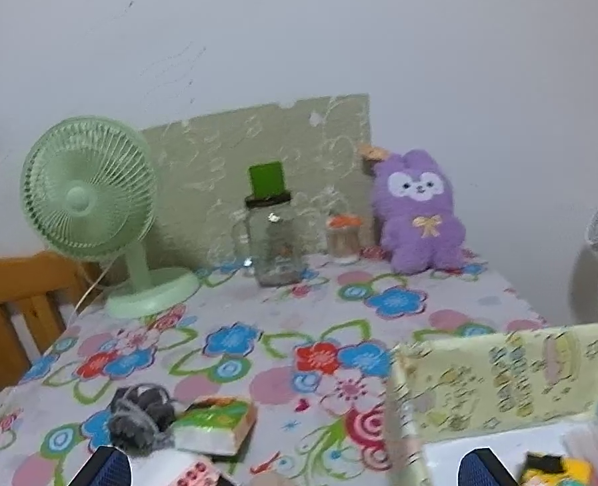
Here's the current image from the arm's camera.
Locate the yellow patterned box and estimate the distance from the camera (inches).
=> (549, 406), 10.0 inches
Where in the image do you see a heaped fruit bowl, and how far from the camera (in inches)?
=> no heaped fruit bowl visible
